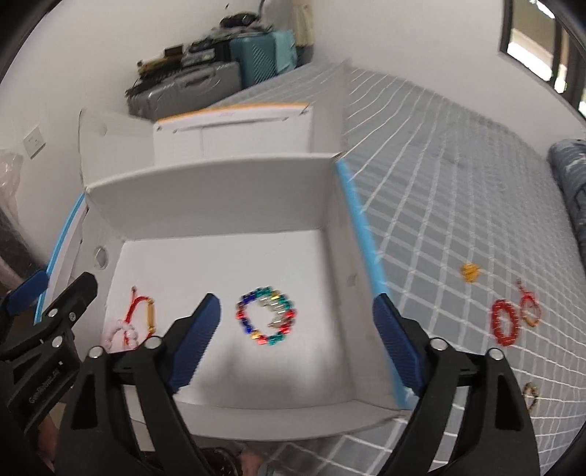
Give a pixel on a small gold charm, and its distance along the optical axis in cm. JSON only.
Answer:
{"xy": [470, 271], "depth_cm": 27.1}

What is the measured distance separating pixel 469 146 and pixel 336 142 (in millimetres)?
690

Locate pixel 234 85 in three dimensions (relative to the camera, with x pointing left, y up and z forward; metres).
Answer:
(0.269, 0.642, 0.761)

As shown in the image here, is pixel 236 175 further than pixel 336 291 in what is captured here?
No

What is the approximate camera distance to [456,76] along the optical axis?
2.147 ft

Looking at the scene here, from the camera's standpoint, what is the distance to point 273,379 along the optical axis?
196mm

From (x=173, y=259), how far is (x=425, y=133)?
0.753 meters

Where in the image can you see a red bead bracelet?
(504, 322)

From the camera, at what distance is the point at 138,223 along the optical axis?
0.858ft

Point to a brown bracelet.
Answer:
(529,397)

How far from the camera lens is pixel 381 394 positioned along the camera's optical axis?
124 millimetres

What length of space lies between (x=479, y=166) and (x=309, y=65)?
3.102 feet

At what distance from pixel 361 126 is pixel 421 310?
0.525 m

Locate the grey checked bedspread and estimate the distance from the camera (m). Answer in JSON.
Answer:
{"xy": [458, 190], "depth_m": 0.410}

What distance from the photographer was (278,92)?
0.718 metres

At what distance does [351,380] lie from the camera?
0.640ft

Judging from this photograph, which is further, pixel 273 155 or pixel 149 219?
pixel 149 219

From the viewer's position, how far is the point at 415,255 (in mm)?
292

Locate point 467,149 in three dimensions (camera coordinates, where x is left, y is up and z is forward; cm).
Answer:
(-56.5, 29.9, 56.1)

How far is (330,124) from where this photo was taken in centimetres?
26.0
